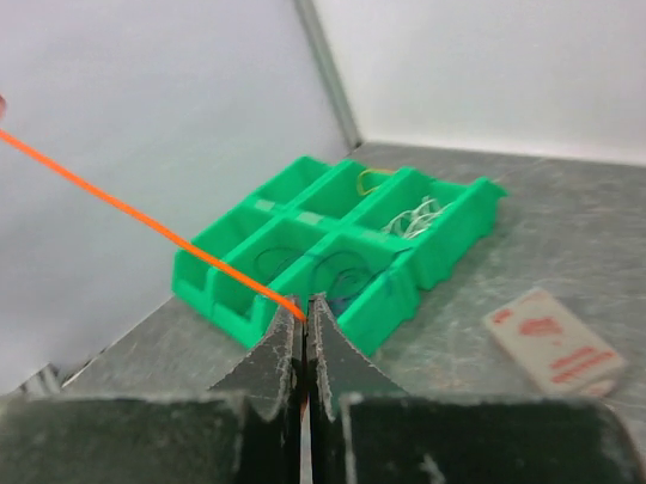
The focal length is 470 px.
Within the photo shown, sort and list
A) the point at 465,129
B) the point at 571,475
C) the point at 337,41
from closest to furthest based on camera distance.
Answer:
1. the point at 571,475
2. the point at 465,129
3. the point at 337,41

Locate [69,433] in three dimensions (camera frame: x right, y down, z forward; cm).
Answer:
(-1.8, 1.3, 3.2)

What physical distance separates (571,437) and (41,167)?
30.56 inches

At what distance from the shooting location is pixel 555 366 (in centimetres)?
39.2

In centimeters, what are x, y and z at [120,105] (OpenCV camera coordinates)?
(-31.5, -21.2, 72.0)

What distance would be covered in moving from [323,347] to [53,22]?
736 mm

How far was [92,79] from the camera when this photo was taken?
2.258 feet

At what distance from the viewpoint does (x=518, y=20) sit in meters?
0.636

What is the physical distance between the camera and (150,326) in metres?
0.714

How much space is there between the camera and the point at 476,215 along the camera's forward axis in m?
0.569

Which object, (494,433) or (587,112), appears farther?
(587,112)

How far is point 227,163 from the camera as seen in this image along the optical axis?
85.9 centimetres

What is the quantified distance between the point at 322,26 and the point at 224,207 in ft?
1.292

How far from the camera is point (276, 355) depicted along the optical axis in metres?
0.097

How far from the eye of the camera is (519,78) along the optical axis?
68.3 cm

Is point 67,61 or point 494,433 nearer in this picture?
point 494,433

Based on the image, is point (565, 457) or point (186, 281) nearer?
point (565, 457)

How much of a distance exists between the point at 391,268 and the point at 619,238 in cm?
25.6

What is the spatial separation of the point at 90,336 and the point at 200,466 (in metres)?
0.833

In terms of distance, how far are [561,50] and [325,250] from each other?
1.333 feet

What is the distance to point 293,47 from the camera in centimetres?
89.8

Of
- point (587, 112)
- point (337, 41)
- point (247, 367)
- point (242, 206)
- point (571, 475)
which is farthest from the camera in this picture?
point (337, 41)

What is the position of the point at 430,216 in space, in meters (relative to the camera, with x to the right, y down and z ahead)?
(0.133, -0.031, 0.588)
